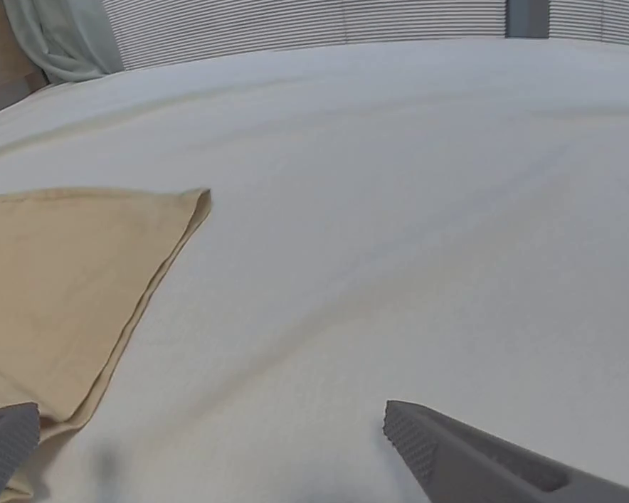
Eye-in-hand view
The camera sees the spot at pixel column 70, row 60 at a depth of 95 cm.
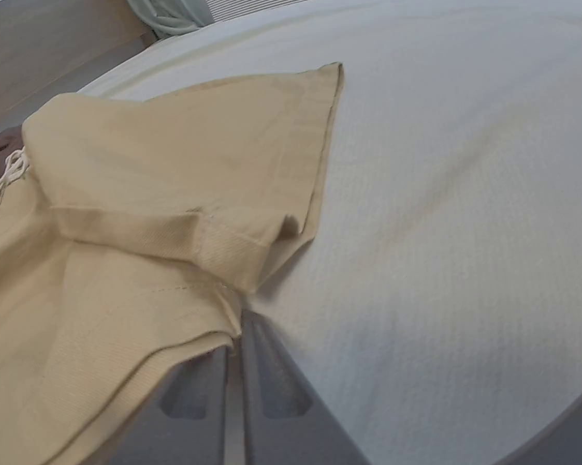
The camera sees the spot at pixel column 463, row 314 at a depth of 8 cm.
